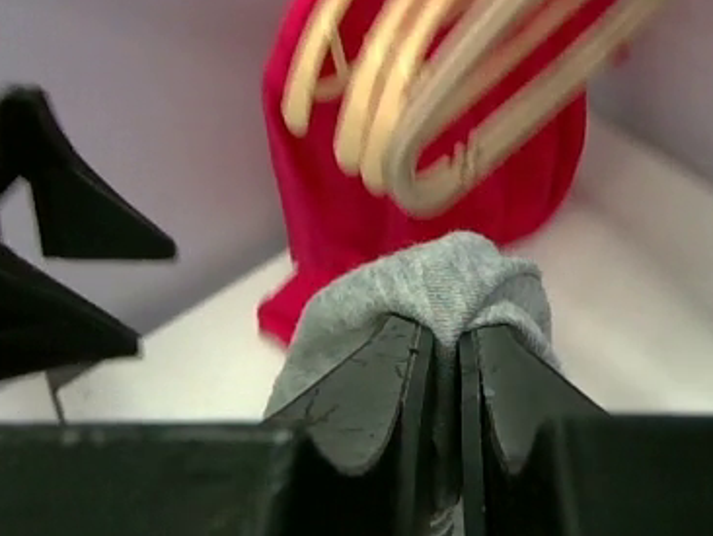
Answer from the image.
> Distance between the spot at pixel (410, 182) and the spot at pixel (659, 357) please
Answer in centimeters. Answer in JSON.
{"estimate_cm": 33.6}
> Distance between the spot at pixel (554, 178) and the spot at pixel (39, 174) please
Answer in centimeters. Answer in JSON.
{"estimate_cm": 53.8}
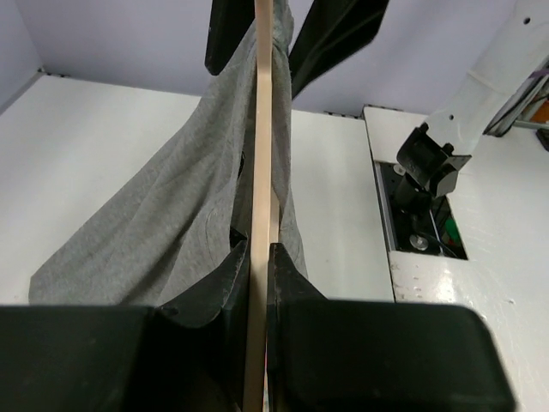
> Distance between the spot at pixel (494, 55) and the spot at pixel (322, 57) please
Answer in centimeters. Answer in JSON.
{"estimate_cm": 31.7}
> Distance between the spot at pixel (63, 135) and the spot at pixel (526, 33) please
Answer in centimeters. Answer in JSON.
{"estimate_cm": 69.2}
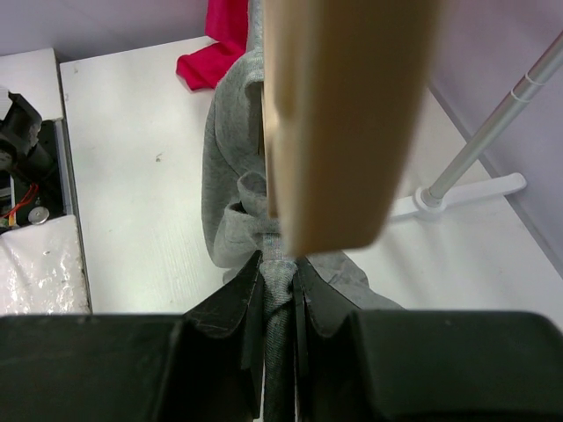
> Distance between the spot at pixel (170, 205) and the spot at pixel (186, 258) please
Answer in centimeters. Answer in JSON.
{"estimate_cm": 9.5}
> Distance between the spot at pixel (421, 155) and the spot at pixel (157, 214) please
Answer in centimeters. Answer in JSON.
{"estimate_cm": 48.1}
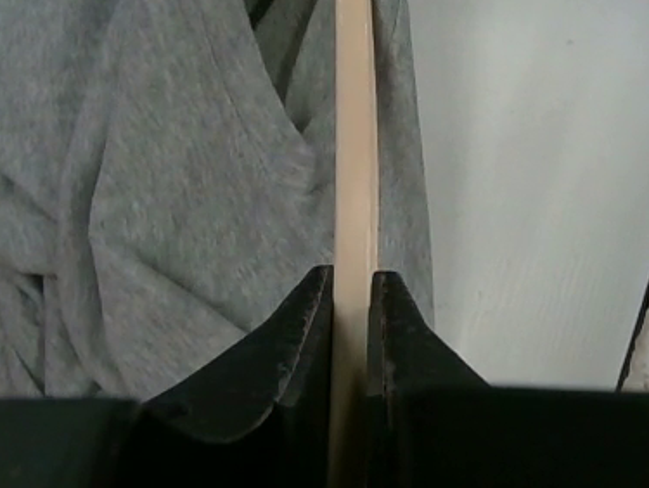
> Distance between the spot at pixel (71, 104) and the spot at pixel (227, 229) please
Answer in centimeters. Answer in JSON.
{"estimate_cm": 10.7}
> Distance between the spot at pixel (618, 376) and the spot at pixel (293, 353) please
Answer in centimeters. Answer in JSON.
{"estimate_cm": 31.7}
